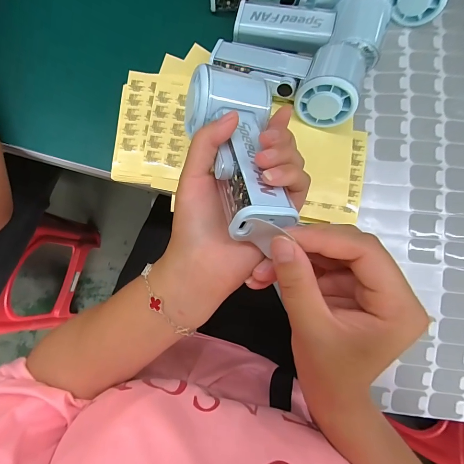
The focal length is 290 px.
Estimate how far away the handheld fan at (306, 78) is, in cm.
29.8
